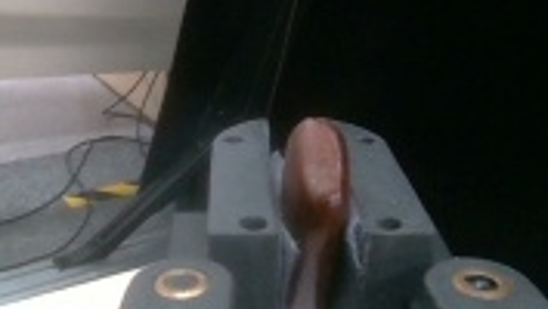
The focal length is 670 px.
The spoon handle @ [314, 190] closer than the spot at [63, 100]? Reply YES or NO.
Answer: YES
